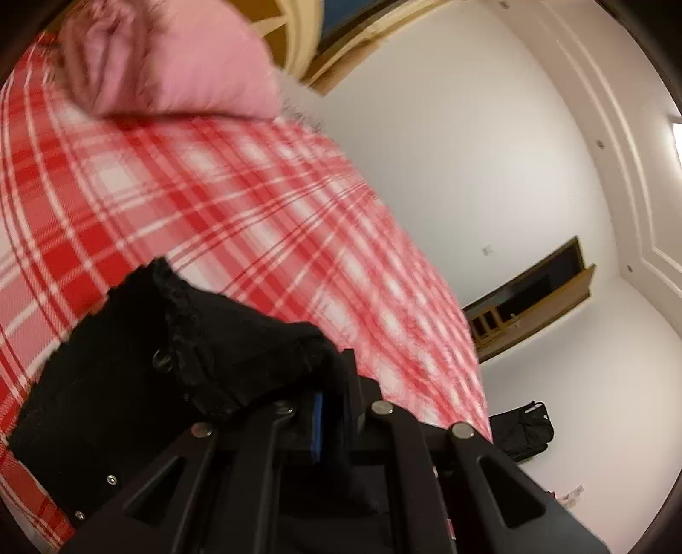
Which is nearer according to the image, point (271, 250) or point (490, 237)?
point (271, 250)

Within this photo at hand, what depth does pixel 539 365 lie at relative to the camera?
216.5 centimetres

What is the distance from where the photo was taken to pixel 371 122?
1578mm

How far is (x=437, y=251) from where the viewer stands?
2274 millimetres

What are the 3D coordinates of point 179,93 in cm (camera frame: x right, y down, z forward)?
(-21.0, -26.9, 23.3)

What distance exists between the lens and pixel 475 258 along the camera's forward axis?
2257 millimetres

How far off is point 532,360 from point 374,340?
9.701 ft

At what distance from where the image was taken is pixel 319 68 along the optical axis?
1.15 meters

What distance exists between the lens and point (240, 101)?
15.98 inches

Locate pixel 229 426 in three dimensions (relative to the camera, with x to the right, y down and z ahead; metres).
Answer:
(-0.031, 0.041, 0.067)

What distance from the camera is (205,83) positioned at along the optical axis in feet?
0.88

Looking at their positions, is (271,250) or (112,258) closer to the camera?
(112,258)

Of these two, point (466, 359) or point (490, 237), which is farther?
point (490, 237)

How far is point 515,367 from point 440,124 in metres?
2.69

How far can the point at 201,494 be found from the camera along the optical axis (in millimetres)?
41

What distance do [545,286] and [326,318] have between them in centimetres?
296.4

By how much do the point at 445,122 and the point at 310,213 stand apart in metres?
1.80
